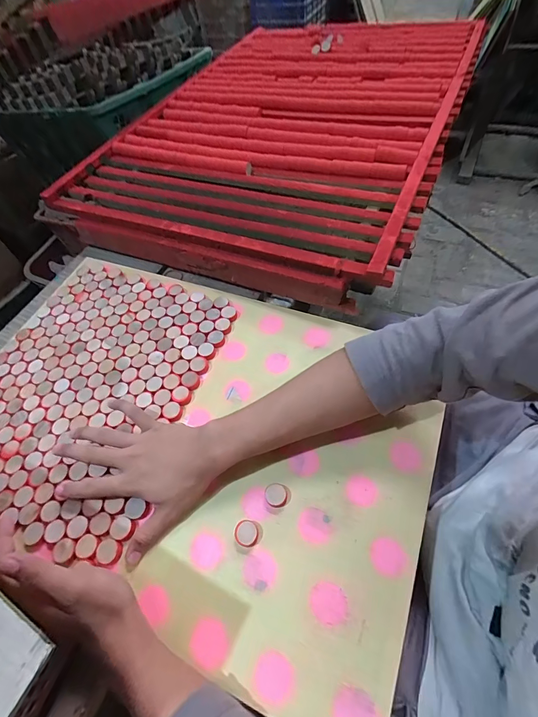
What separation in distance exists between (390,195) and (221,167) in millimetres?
296

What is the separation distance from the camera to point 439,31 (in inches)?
33.12

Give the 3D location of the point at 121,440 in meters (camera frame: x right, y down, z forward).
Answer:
(-0.158, 0.088, 0.375)

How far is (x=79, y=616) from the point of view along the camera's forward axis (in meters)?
0.262

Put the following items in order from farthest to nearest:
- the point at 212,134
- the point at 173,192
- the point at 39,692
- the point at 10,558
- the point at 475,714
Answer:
the point at 212,134 > the point at 173,192 > the point at 475,714 > the point at 39,692 > the point at 10,558

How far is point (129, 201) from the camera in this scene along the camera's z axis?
1.947ft

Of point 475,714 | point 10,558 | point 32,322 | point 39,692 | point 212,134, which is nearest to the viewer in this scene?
point 10,558

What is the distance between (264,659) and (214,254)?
1.534ft

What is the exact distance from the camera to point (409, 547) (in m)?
0.331

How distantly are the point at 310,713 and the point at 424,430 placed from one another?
0.897ft

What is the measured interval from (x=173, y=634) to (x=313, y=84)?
0.944 metres

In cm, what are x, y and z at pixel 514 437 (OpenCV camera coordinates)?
(33.7, 10.9, 47.9)

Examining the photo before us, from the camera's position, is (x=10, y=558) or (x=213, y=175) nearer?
(x=10, y=558)

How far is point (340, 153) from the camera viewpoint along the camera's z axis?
0.583m

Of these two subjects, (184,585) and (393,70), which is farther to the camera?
(393,70)

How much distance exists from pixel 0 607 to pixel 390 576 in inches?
11.72

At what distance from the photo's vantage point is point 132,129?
712 mm

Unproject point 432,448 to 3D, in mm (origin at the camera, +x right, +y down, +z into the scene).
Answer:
(179, 99, 382)

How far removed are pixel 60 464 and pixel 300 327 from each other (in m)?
0.337

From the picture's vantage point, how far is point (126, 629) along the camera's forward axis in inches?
10.78

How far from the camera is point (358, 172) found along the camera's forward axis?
563 mm

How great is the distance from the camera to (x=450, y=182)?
1.630m
